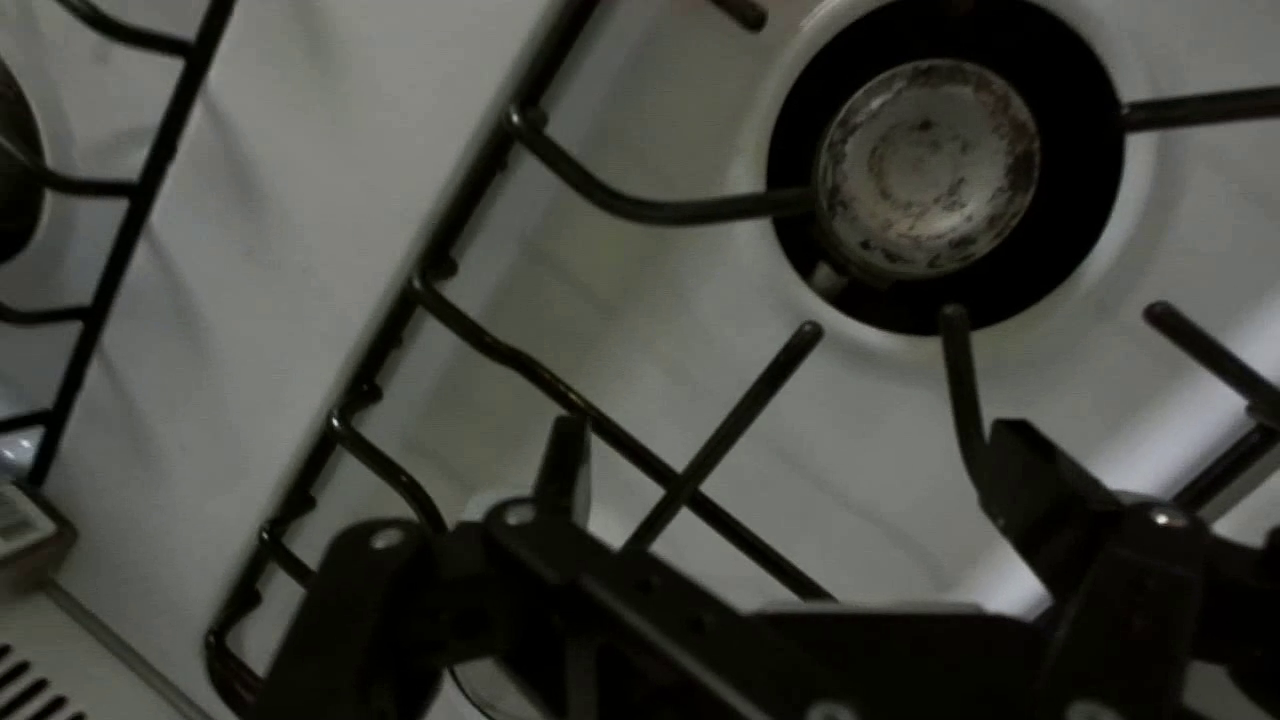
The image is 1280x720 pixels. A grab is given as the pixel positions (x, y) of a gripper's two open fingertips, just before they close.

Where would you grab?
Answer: [[891, 313], [947, 21]]

